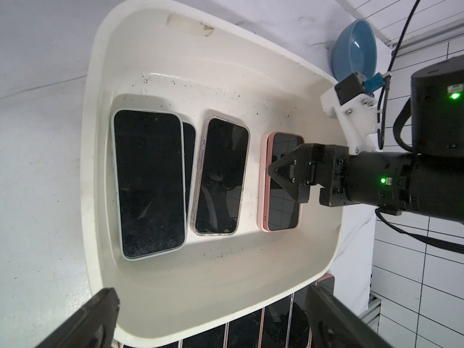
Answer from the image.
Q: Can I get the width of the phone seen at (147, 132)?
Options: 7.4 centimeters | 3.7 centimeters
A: 7.4 centimeters
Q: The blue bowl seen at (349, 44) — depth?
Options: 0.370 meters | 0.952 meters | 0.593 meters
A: 0.370 meters
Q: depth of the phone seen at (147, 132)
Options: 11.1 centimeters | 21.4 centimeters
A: 21.4 centimeters
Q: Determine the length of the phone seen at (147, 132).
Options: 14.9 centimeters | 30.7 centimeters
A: 14.9 centimeters
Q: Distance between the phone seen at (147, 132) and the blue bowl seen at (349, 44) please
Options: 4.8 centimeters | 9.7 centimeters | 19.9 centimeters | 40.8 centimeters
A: 40.8 centimeters
